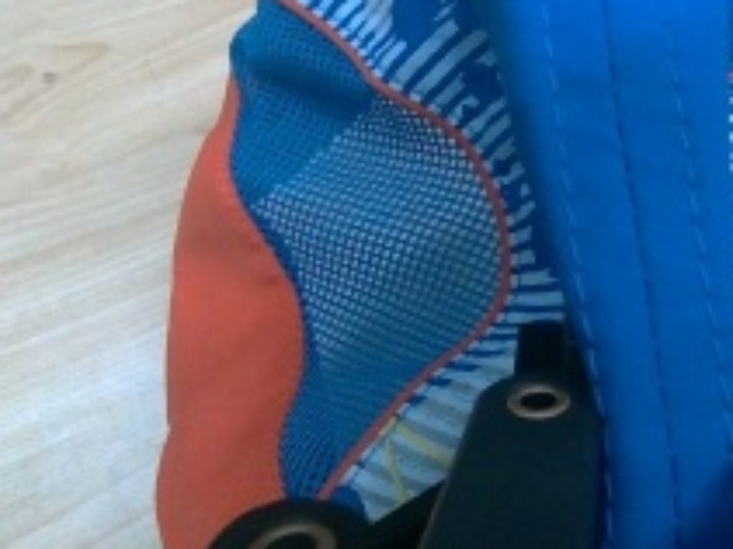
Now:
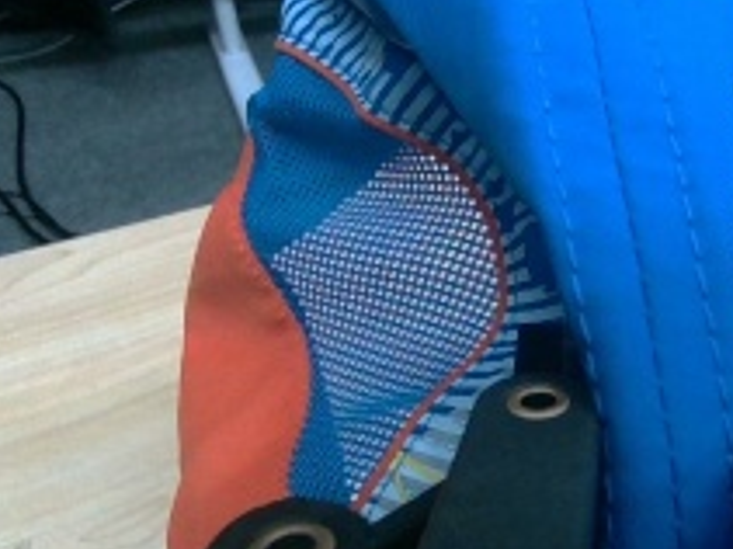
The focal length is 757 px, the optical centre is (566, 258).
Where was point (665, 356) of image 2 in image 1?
moved
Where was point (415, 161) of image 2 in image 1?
moved
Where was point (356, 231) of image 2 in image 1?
moved
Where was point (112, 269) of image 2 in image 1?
out of view
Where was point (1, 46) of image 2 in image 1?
out of view
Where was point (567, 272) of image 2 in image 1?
moved
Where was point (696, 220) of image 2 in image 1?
moved
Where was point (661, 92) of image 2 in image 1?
moved
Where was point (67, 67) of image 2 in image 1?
out of view
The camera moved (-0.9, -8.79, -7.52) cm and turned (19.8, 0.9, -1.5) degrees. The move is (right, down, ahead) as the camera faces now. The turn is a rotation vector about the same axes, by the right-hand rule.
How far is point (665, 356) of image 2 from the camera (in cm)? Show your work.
In image 1: it moved, so can't triangulate
Estimated depth: about 8.0 cm
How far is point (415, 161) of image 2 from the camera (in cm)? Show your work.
In image 1: it moved, so can't triangulate
Estimated depth: about 11.9 cm
